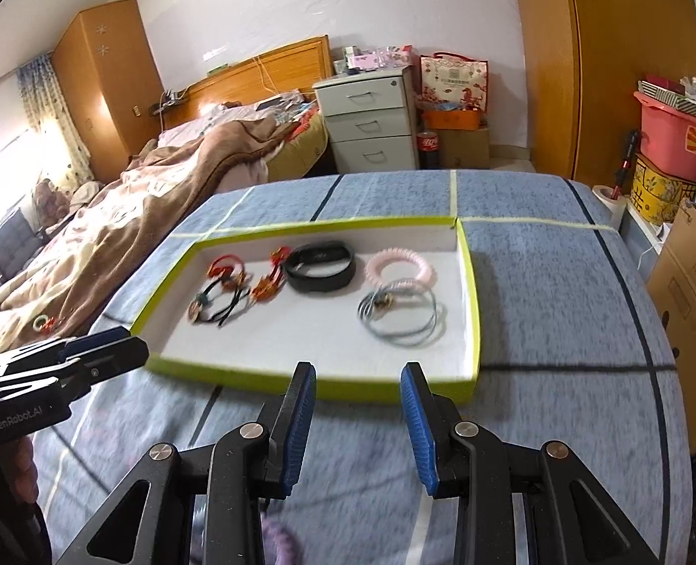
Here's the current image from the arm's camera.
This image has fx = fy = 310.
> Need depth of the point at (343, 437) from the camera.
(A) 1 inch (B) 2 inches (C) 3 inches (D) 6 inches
D
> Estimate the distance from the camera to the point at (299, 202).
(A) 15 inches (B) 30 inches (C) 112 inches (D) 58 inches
A
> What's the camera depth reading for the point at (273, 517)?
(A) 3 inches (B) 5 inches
B
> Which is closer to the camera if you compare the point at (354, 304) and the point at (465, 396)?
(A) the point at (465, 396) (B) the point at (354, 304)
A
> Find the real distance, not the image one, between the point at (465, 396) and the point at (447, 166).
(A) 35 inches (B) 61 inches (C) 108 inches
B
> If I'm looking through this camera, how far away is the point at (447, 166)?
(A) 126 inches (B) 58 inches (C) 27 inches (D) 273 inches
B
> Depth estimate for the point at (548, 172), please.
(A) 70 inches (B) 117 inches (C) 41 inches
C
